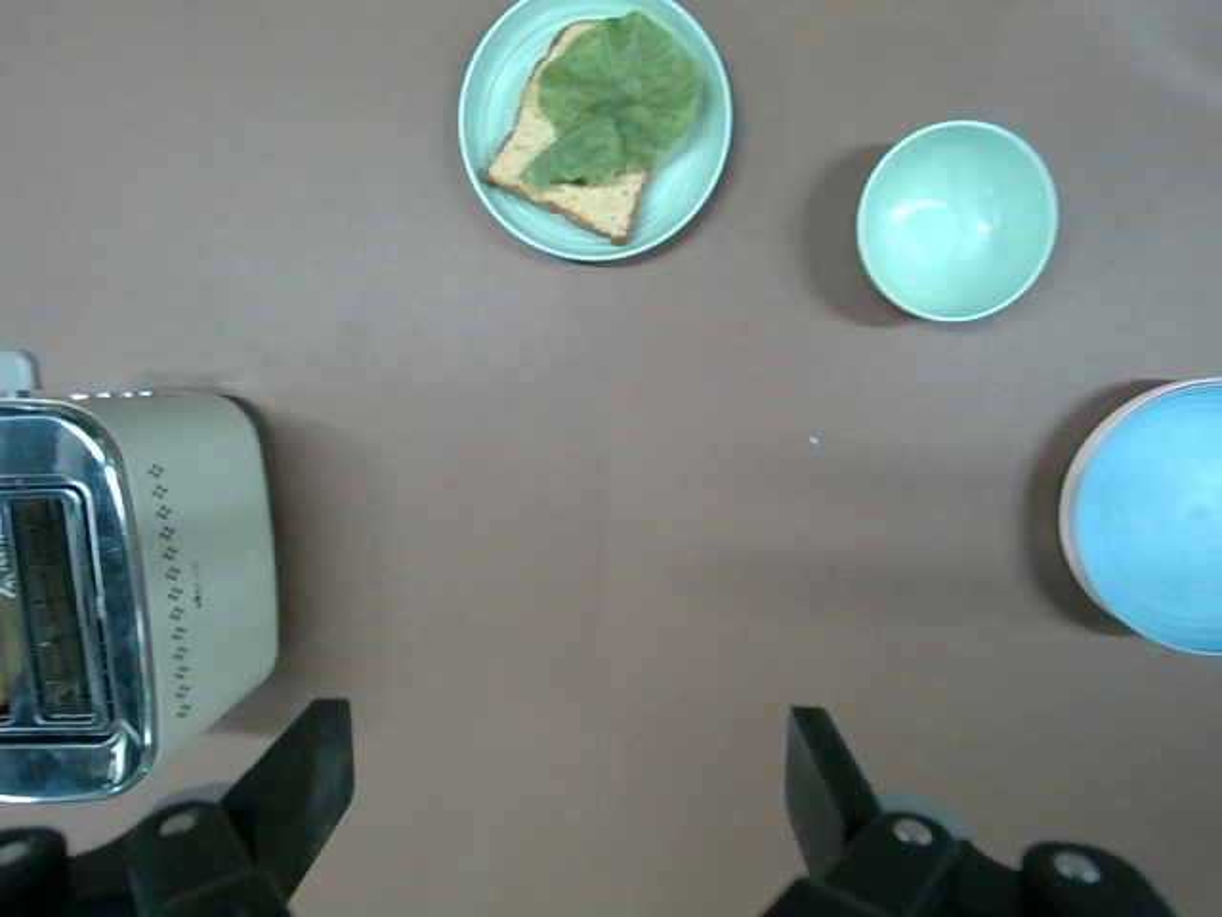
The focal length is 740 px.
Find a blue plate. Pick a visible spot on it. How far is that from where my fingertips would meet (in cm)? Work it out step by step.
Where the fingertips would meet: pixel (570, 746), depth ≈ 16.4 cm
Blue plate: pixel (520, 37), depth ≈ 54.6 cm
Ahead = object depth − fingertip depth = 54.6 − 16.4 = 38.2 cm
Right of the fingertips ≈ -6.2 cm
Down from the fingertips ≈ -38.2 cm
Total distance = √(ahead² + right² + down²) = √(38.2² + (-6.2)² + (-38.2)²) = 54.4 cm
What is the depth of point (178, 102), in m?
0.57
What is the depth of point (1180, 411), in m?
0.54
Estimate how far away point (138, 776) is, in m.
0.47
